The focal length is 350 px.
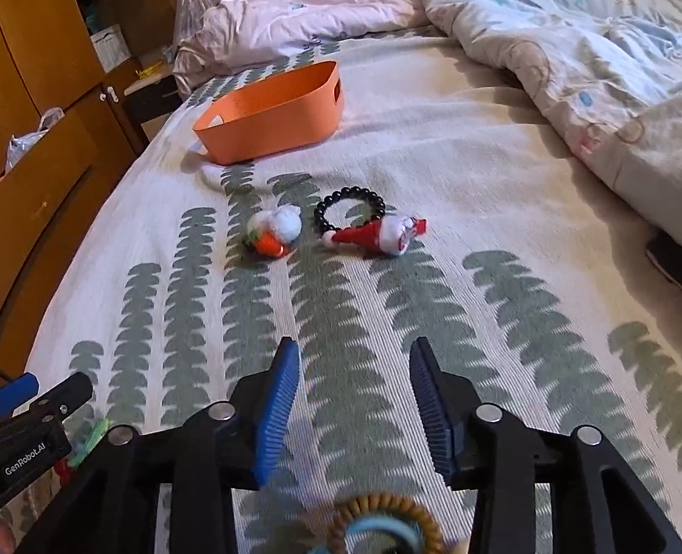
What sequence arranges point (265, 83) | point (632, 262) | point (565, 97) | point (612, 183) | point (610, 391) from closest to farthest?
point (610, 391) < point (632, 262) < point (612, 183) < point (565, 97) < point (265, 83)

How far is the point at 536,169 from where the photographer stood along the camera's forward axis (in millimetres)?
291

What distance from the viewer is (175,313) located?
0.289 metres

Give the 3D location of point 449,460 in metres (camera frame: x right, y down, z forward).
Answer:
(0.024, 0.042, 0.068)

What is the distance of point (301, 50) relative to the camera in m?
0.715

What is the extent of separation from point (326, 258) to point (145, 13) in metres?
1.820

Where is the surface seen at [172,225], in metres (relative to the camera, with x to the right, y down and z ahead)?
(-0.200, -0.059, 0.377)

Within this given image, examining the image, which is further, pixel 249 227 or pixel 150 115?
pixel 150 115

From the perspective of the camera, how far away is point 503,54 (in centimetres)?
38.4

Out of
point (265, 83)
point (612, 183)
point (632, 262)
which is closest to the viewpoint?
point (632, 262)

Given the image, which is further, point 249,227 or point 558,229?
point 249,227

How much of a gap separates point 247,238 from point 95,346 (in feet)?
0.640

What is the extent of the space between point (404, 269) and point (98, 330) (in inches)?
12.00

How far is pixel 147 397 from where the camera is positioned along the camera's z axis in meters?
0.240

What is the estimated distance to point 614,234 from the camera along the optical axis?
0.227 metres

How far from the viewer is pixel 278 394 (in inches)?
3.65

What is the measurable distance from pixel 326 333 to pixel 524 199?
0.207m

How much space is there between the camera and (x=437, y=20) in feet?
2.027

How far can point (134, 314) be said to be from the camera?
0.301 metres

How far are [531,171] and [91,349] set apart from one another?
46.8 centimetres

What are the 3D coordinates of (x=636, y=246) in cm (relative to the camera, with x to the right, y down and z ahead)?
(25.3, -2.2, 21.9)

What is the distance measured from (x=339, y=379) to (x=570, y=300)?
0.163 metres

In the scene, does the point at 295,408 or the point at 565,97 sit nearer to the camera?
the point at 295,408
